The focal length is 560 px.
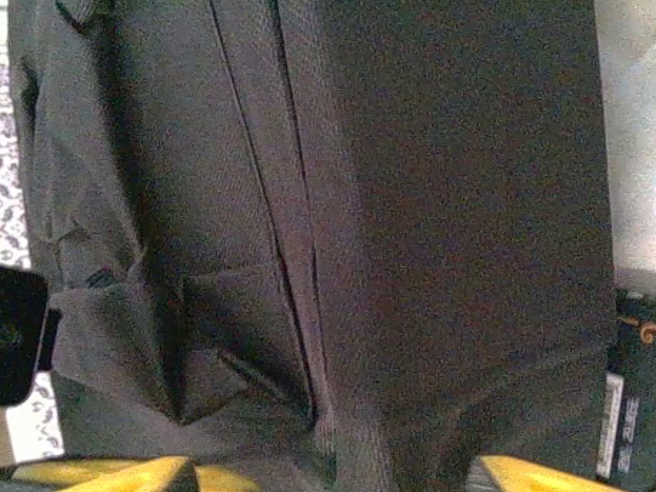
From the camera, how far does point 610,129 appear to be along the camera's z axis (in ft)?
0.512

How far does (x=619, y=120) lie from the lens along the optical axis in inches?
6.06

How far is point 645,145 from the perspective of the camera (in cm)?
14.9

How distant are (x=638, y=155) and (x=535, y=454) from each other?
84mm

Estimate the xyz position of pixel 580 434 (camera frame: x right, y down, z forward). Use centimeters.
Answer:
(6.8, 5.0, 14.7)

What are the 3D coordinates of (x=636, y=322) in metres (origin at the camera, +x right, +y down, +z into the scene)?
(0.083, 0.021, 0.148)

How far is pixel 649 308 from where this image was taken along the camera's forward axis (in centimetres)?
14.6

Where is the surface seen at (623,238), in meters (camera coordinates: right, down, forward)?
(0.083, -0.002, 0.157)

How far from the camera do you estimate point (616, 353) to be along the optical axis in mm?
153

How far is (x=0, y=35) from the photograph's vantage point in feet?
2.155

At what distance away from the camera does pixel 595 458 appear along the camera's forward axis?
0.154m

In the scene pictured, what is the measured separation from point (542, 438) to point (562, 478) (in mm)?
60

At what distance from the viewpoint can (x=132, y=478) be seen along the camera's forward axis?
0.081 metres

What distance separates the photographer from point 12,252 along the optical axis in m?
0.647
